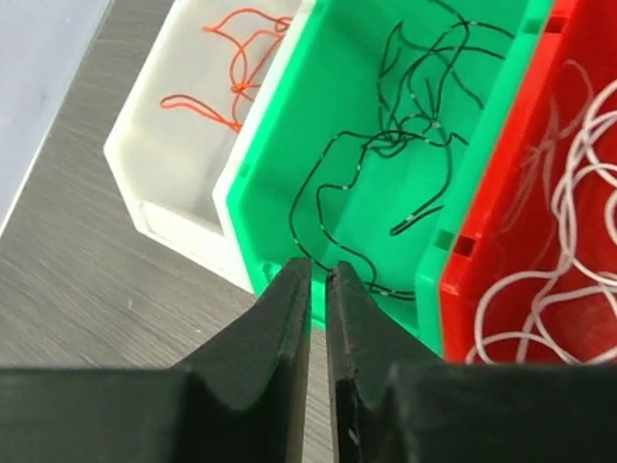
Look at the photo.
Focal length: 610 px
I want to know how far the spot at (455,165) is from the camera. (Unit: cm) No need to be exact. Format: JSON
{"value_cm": 31}
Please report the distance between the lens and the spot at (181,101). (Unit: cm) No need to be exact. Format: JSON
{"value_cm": 39}
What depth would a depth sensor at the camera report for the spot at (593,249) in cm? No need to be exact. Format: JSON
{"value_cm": 25}
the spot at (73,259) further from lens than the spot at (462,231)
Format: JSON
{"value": true}
